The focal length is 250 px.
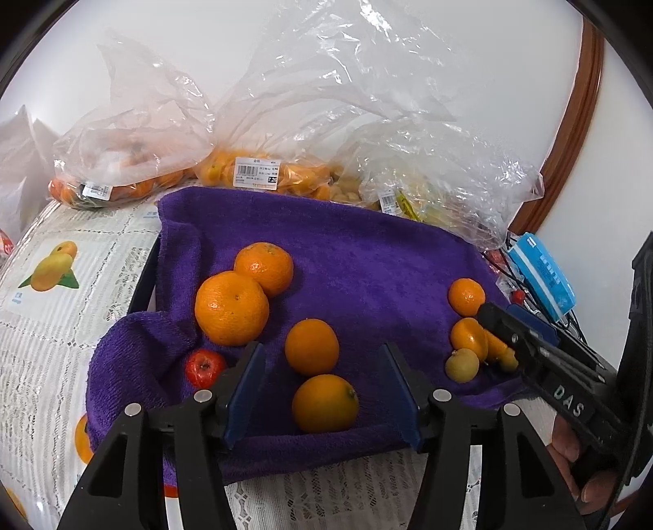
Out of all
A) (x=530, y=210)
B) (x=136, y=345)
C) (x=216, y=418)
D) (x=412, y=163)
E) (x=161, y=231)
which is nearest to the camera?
(x=216, y=418)

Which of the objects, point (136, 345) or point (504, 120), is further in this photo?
point (504, 120)

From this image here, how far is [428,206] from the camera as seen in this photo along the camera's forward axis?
0.903ft

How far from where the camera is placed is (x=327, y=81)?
10.7 centimetres

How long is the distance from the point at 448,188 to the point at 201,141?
26.4 centimetres

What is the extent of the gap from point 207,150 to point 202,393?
176 millimetres

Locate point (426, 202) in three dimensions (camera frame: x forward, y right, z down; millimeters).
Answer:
(272, 125, -96)

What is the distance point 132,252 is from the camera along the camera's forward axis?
0.556ft

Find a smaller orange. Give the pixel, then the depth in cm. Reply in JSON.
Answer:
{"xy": [312, 347], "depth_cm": 13.4}

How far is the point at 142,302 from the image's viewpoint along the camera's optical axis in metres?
0.12

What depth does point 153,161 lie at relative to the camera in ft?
0.55

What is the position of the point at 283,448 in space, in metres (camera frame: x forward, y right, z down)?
(0.087, -0.016, 0.069)

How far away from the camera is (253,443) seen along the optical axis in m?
0.08

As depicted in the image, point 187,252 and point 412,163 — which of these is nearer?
point 187,252

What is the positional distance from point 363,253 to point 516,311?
161 mm

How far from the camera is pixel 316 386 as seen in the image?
0.12 m

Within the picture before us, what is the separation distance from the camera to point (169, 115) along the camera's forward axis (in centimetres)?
14.0

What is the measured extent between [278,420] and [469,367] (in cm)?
14.2

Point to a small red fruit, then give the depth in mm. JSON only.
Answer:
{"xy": [205, 367], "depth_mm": 113}
